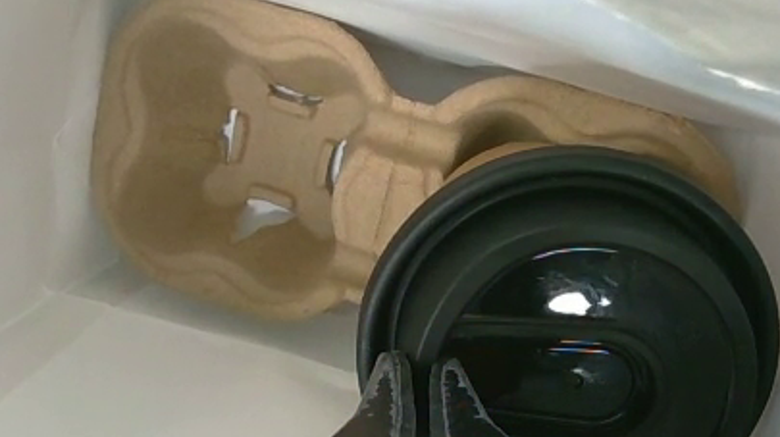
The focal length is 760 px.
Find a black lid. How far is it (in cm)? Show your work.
Pixel: (601, 299)
Edge pixels: (409, 220), (763, 407)
Apparent size = sqrt((763 - 409)^2 + (407 - 220)^2) = 400 px
Real size ≈ 8.2 cm
Distance = focal length * real size / apparent size = 760 * 8.2 / 400 = 15.6 cm
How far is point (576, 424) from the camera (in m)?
0.157
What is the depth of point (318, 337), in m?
0.299
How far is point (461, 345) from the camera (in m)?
0.151
